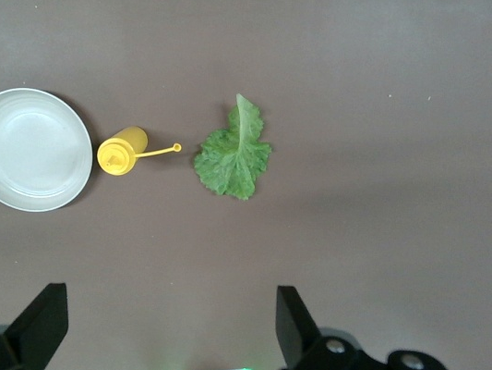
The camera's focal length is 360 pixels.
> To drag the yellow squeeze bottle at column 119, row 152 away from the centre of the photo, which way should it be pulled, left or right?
left
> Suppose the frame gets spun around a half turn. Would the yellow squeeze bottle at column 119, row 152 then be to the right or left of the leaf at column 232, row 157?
right
